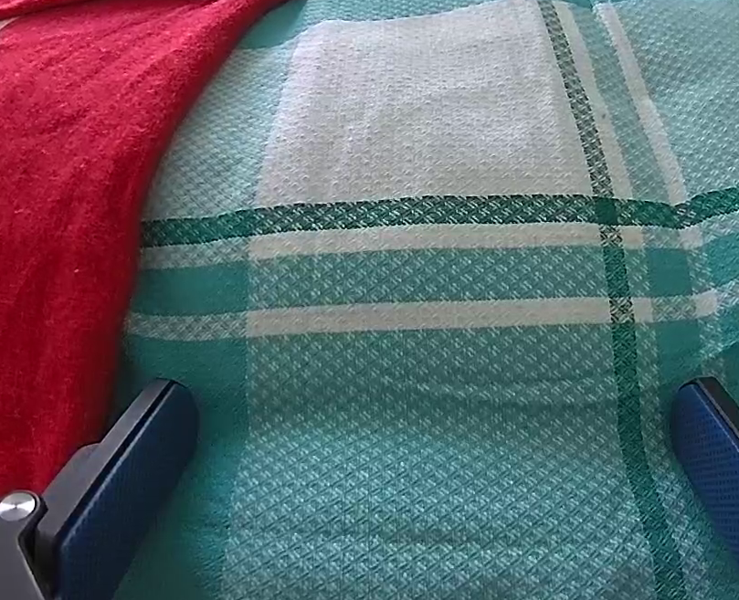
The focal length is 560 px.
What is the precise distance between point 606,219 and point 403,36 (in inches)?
3.19

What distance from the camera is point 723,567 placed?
71 millimetres

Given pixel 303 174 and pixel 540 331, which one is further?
pixel 303 174

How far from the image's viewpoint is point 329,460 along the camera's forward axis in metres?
0.090

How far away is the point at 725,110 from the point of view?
11.0 centimetres

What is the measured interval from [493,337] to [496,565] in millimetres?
38

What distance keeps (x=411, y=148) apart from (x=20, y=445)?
0.343 ft

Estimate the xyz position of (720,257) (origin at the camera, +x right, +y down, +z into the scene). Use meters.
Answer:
(0.067, -0.007, 0.094)

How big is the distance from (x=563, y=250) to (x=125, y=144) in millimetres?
104

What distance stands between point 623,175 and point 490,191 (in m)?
0.029

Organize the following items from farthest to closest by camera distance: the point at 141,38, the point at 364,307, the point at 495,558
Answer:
the point at 141,38 > the point at 364,307 > the point at 495,558

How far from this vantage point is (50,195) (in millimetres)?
122

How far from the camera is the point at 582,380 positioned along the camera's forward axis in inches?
3.53

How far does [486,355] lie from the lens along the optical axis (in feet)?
0.304

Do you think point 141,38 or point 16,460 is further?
point 141,38

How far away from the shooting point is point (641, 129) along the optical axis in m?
0.111

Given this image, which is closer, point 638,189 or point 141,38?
point 638,189

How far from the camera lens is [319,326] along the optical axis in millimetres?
101

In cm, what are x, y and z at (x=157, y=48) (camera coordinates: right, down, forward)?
(-6.8, -7.5, 15.3)

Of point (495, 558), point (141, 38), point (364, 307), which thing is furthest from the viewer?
point (141, 38)

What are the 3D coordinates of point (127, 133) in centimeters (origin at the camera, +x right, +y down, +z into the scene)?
(-6.2, -4.0, 12.8)

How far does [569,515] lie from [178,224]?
0.316 feet

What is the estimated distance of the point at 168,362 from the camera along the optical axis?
0.107 m
